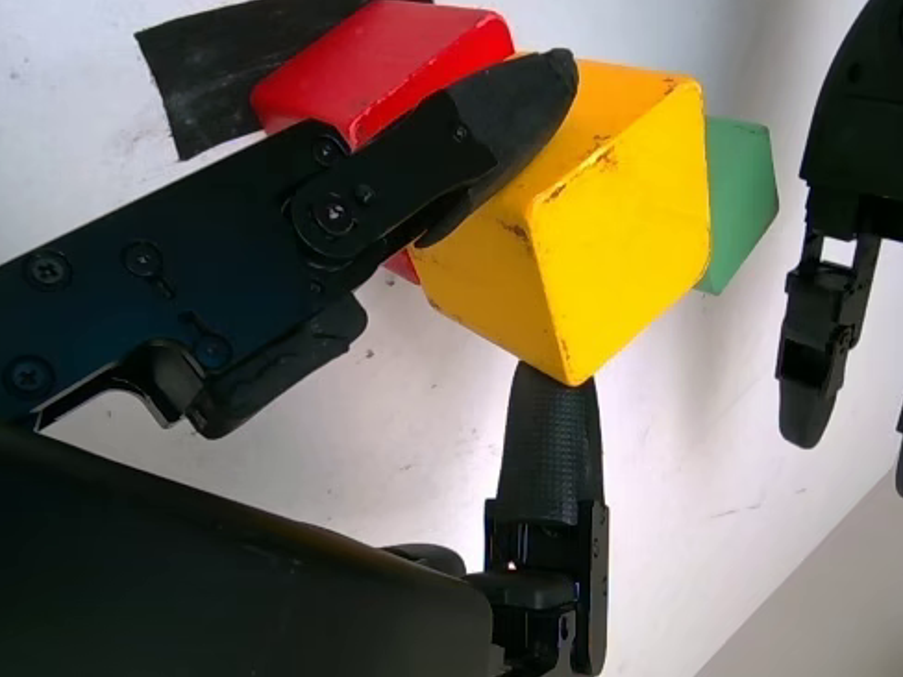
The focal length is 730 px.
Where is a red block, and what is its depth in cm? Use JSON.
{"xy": [378, 58], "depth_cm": 16.6}
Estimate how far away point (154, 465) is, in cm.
20.8
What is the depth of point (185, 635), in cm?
6.2
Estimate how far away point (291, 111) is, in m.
0.17
